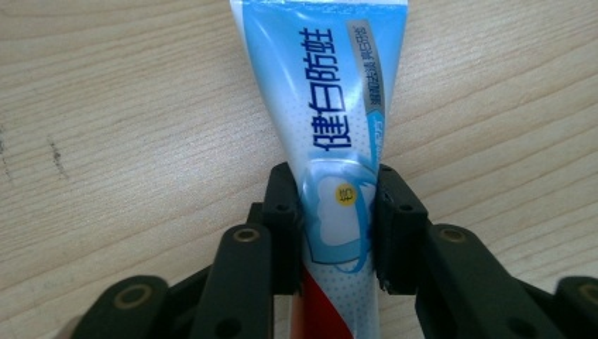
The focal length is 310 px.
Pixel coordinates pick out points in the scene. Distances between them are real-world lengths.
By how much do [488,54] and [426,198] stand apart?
62 millimetres

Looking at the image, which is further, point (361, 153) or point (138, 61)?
point (138, 61)

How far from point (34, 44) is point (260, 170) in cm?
10.6

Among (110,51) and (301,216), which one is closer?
(301,216)

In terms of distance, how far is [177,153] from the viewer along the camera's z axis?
0.123m

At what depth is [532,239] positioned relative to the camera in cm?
11.8

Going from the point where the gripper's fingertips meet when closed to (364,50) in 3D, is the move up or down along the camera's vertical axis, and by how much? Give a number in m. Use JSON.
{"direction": "up", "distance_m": 0.041}

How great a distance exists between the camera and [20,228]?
12.4 centimetres

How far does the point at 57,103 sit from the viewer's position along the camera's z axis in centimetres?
12.4

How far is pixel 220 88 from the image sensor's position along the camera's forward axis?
0.122 m

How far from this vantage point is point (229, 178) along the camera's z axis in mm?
122

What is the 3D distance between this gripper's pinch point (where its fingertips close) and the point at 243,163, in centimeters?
3.5

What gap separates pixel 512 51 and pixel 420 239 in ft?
0.309

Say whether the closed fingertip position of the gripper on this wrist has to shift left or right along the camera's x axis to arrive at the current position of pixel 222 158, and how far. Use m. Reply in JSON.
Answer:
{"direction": "left", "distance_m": 0.040}

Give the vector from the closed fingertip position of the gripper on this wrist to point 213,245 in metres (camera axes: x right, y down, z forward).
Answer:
(-0.044, 0.023, 0.009)

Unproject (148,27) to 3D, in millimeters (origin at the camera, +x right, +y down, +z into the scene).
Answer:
(-61, -58, 123)

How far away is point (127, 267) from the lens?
0.404 feet

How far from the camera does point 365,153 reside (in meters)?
0.085

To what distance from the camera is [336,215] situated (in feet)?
0.271

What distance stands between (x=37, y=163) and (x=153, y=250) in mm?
59

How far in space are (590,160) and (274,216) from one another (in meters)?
0.127

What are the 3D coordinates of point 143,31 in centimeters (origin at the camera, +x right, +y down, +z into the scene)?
(-6.3, -5.6, 12.3)

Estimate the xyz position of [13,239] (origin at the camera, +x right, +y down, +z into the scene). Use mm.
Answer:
(-117, 28, 124)

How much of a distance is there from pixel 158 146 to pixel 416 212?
3.94 inches

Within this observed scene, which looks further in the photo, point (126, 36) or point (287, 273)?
point (126, 36)
